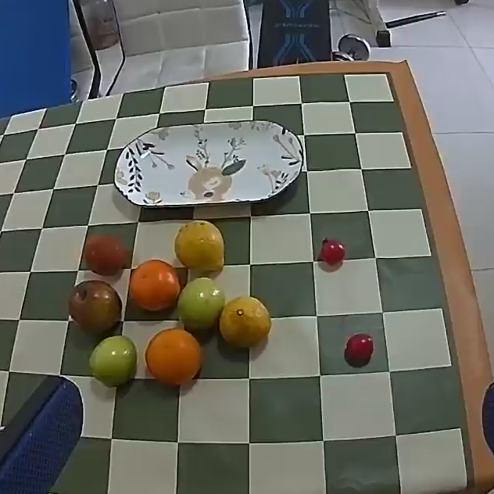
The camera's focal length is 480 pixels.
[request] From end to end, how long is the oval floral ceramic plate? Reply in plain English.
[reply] 10.9 inches, roughly.
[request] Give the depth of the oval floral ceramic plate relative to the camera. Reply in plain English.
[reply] 27.4 inches.
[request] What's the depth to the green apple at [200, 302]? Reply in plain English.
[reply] Roughly 21.0 inches from the viewpoint.
